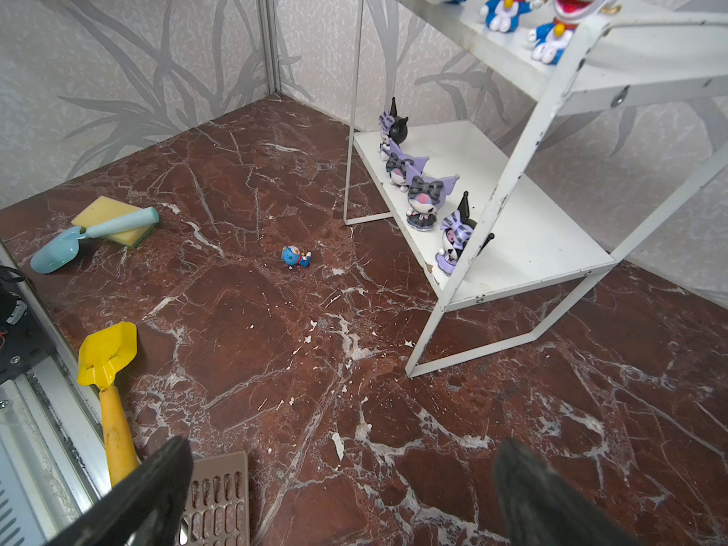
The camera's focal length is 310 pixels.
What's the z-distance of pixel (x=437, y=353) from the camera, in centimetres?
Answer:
43.9
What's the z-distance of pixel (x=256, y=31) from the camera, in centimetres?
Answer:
80.8
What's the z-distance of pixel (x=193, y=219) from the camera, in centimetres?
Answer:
54.4
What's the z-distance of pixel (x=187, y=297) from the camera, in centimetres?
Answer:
44.5
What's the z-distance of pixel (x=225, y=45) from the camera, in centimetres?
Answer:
75.9
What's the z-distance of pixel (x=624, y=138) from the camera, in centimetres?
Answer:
54.1
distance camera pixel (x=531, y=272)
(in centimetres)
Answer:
32.2
